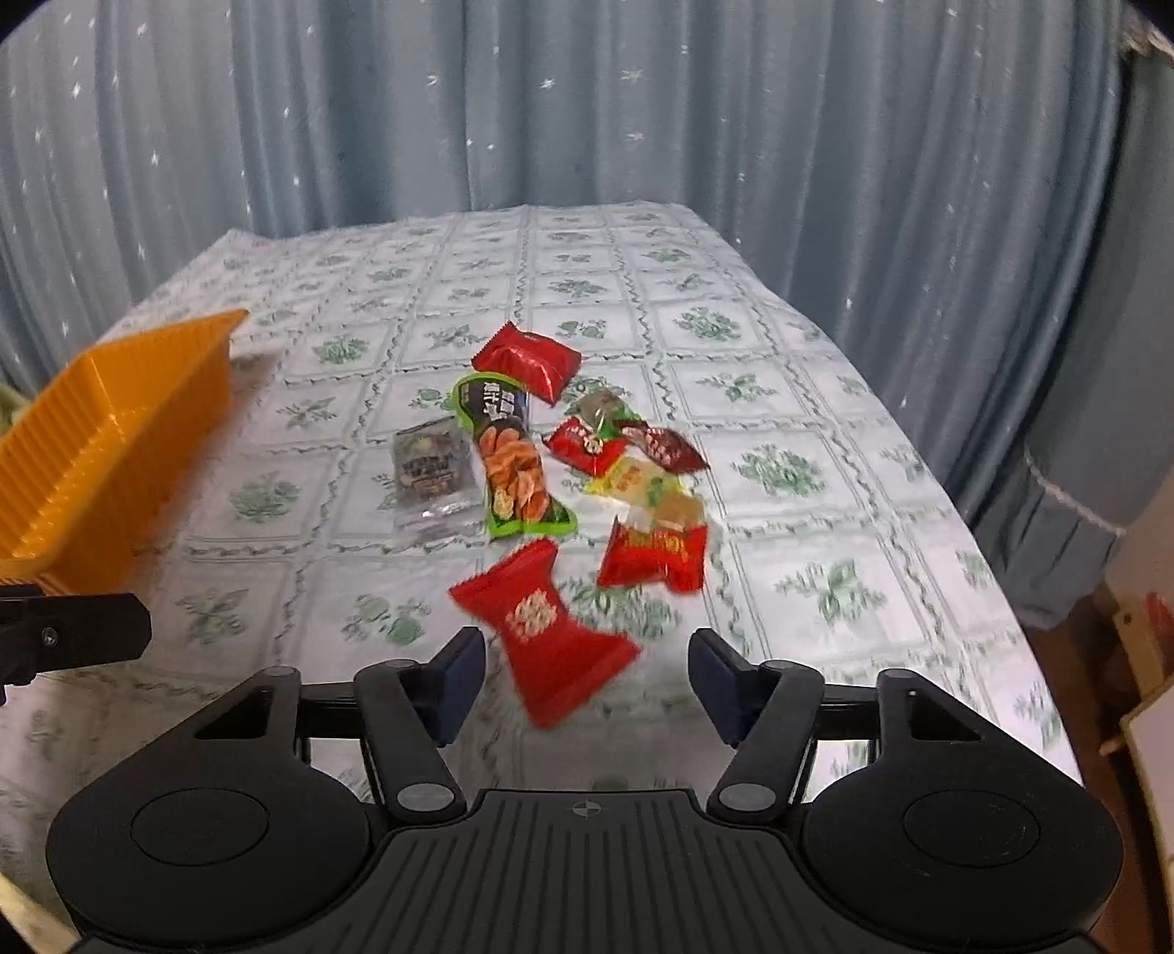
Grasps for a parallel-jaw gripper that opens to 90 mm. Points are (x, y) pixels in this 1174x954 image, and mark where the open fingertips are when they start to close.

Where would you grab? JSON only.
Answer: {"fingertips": [[474, 658], [591, 573]]}

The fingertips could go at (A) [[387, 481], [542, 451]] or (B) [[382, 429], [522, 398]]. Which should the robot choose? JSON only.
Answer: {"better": "A", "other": "off_balance"}

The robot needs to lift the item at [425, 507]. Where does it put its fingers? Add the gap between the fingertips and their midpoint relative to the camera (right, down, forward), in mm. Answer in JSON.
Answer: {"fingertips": [[386, 487], [544, 451]], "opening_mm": 90, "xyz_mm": [-65, -21, 293]}

